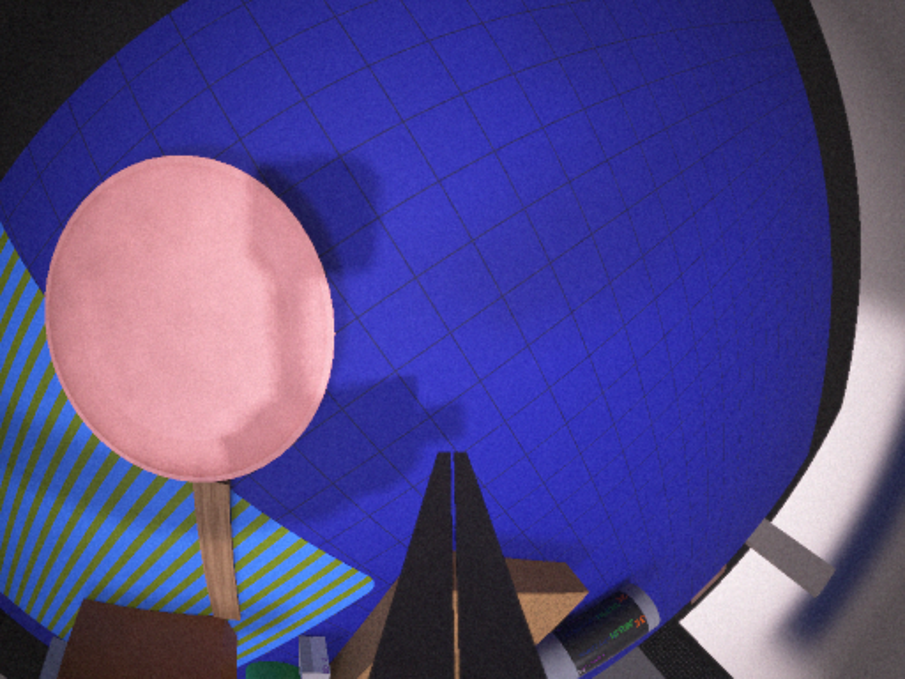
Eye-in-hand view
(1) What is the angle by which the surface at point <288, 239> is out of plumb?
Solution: 62 degrees.
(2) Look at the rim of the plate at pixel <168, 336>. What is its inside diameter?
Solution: 0.133 m.
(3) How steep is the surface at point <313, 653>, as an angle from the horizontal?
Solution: 90 degrees.
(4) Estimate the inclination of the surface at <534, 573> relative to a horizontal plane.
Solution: 90 degrees.
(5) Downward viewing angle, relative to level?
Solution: 65 degrees.
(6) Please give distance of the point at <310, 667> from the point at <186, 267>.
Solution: 0.254 m.
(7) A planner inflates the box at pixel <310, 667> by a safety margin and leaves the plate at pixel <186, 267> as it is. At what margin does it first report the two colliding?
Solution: 0.156 m.
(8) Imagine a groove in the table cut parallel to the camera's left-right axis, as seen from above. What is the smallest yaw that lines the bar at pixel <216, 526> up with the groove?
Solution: 73 degrees.
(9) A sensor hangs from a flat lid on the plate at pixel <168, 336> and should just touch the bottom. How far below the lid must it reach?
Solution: 0.007 m.
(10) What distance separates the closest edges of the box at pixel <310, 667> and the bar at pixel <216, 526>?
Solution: 0.046 m.
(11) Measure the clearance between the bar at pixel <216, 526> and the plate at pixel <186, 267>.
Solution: 0.004 m.
